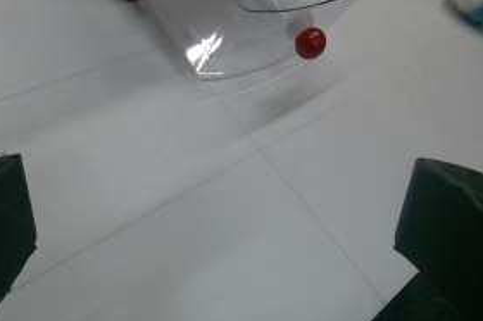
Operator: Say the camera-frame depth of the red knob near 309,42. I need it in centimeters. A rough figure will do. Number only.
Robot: 21
